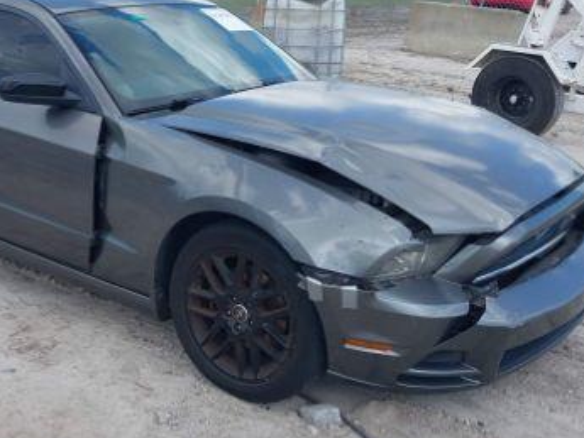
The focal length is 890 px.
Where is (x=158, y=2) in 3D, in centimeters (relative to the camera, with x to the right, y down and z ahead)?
(-71, -116, 467)

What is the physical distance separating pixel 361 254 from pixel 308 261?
19cm

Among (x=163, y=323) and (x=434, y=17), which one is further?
(x=434, y=17)

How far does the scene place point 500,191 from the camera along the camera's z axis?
3.54 m

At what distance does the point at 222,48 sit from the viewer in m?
4.59

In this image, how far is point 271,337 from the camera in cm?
345

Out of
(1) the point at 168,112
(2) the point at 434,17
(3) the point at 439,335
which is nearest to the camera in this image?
(3) the point at 439,335

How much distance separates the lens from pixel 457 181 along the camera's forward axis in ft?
11.5

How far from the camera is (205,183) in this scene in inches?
138

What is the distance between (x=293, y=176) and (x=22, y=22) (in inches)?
68.8

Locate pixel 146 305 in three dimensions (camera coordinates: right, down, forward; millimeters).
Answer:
(-631, 375, 3826)

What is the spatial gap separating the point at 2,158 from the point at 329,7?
630cm

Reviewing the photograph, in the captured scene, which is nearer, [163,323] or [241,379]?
[241,379]

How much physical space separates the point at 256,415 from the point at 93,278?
101 centimetres

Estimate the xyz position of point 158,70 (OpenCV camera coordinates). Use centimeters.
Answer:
(-63, -71, 415)

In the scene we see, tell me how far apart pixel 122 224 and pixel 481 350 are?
156 centimetres

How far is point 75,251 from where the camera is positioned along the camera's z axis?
3988 mm

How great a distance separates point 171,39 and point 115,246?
3.81 feet

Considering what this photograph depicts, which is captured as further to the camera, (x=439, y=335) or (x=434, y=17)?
(x=434, y=17)

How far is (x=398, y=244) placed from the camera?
10.5 ft

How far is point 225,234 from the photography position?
3.46m

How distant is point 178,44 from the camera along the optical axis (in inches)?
172

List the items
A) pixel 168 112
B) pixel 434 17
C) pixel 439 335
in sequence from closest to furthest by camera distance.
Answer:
pixel 439 335 < pixel 168 112 < pixel 434 17
